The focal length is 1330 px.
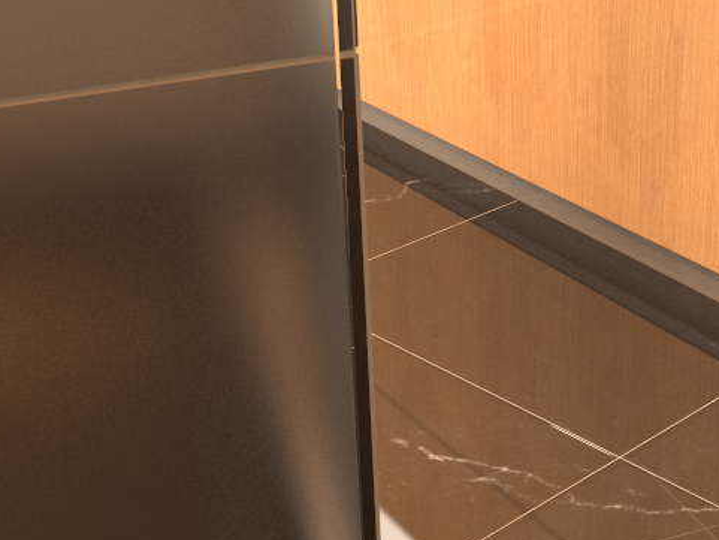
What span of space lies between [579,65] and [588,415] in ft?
1.18

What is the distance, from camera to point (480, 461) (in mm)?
1569

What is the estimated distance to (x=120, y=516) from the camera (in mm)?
1797

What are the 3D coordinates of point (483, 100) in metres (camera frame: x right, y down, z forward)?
(0.13, -0.18, 1.37)

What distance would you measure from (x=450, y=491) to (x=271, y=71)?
57 centimetres

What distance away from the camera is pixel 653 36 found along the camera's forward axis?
3.67ft

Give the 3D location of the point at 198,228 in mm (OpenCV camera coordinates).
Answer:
(-204, -53, 1671)

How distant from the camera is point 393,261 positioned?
1.63 metres

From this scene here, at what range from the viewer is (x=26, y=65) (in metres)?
1.52

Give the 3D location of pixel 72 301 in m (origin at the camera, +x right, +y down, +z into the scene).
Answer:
(-0.36, 0.04, 1.65)

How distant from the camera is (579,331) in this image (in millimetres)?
1325

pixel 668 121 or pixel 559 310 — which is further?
pixel 559 310

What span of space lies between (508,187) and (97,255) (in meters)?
0.55

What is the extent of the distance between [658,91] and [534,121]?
0.19 m

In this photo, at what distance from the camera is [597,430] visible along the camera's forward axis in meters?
1.34

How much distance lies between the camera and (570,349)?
1.35 metres

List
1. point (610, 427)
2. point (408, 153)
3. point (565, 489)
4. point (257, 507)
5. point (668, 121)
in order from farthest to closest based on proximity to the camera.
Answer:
point (257, 507), point (408, 153), point (565, 489), point (610, 427), point (668, 121)

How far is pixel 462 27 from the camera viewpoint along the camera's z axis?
1.37 metres

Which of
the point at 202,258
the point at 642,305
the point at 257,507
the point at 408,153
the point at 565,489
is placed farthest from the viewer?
the point at 257,507

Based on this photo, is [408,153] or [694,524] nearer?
[694,524]

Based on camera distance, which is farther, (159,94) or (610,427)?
(159,94)

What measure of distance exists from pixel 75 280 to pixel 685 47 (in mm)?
854

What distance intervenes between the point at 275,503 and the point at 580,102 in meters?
0.87
